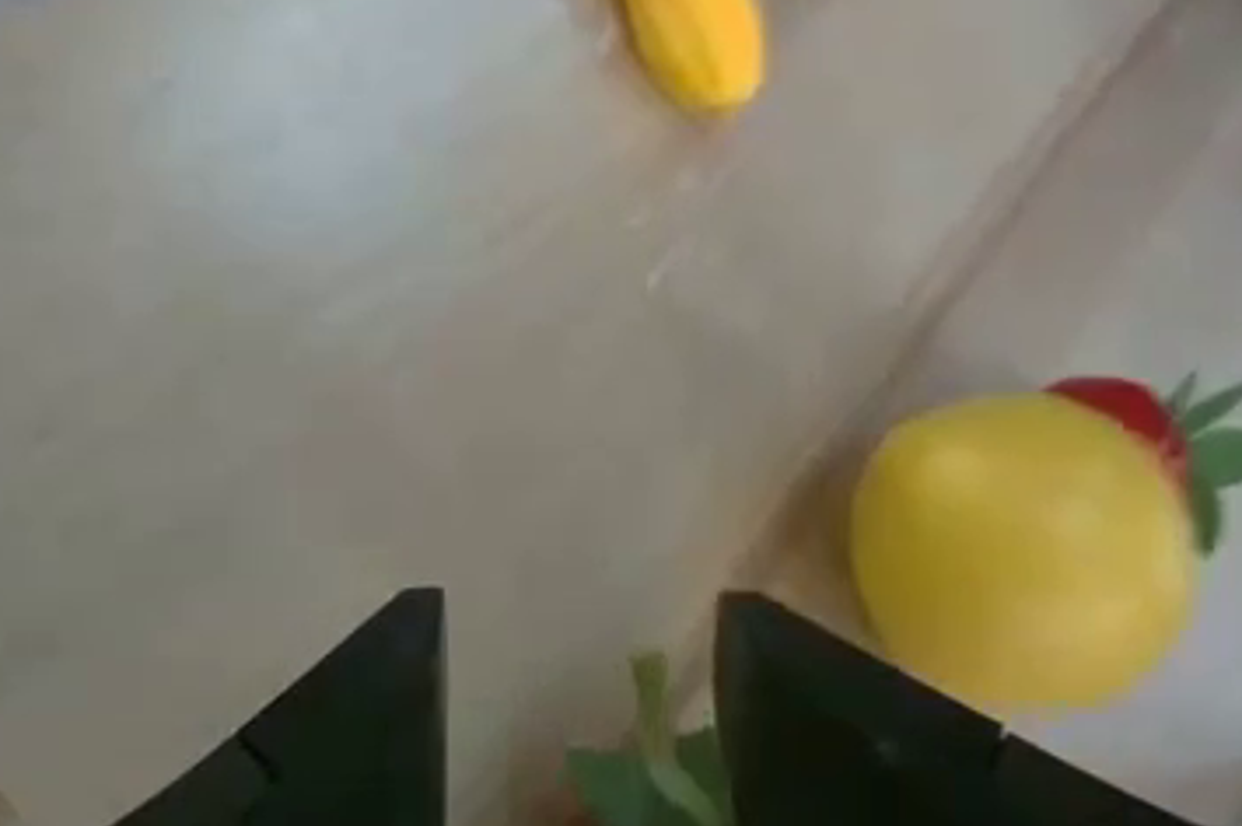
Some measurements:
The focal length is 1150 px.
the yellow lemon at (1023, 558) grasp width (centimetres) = 4.5
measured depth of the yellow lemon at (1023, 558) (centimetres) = 14.6
